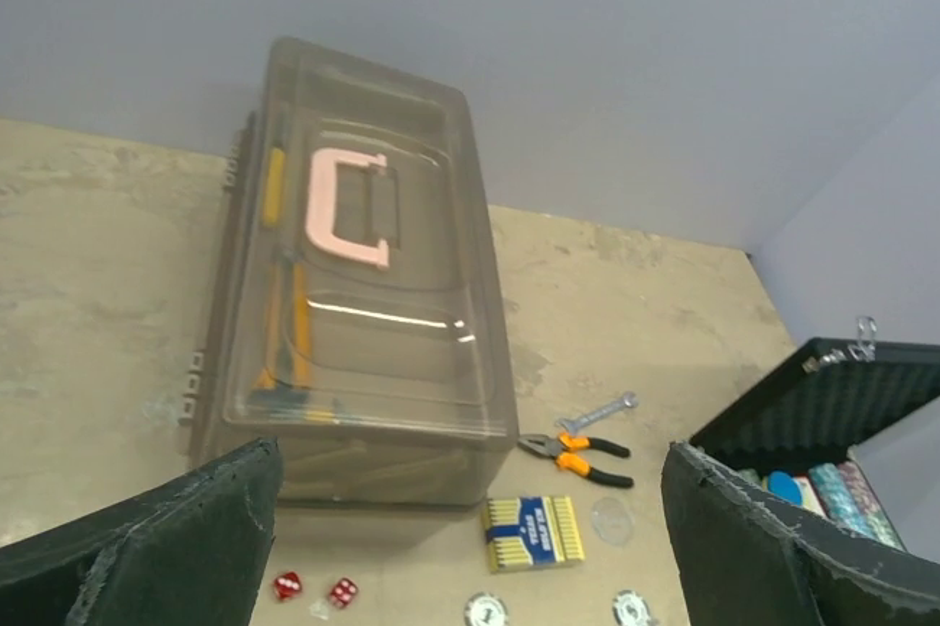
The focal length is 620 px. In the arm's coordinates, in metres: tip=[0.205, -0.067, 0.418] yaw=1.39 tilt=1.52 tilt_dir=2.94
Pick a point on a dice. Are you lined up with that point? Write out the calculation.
Dice: at (286, 582)
Spot straight below the gripper: below the picture
Error right in the picture ~ -0.007 m
Error up in the picture ~ 0.085 m
Picture right, in the arm's axes = (cos(yaw), sin(yaw)) = (cos(1.39), sin(1.39)) = (0.180, 0.984)
Picture up, in the arm's axes = (-sin(yaw), cos(yaw)) = (-0.984, 0.180)
Move = error right * picture right + error up * picture up = -0.007 * (0.180, 0.984) + 0.085 * (-0.984, 0.180) = (-0.085, 0.008) m
Goal = tip + move = (0.205, -0.067) + (-0.085, 0.008) = (0.120, -0.059) m
Length of the move = sqrt((-0.085)**2 + 0.008**2) = 0.085 m
Lined up (within 0.02 m)? 0.085 >= 0.02, so no
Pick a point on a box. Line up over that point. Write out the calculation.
Box: at (354, 364)
Spot straight below the gripper: below the picture
Error right in the picture ~ -0.009 m
Error up in the picture ~ 0.164 m
Picture right, in the arm's axes = (cos(yaw), sin(yaw)) = (cos(1.39), sin(1.39)) = (0.180, 0.984)
Picture up, in the arm's axes = (-sin(yaw), cos(yaw)) = (-0.984, 0.180)
Move = error right * picture right + error up * picture up = -0.009 * (0.180, 0.984) + 0.164 * (-0.984, 0.180) = (-0.163, 0.021) m
Goal = tip + move = (0.205, -0.067) + (-0.163, 0.021) = (0.042, -0.046) m
Length of the move = sqrt((-0.163)**2 + 0.021**2) = 0.164 m
Lined up before the move (within 0.02 m)? 0.164 >= 0.02, so no
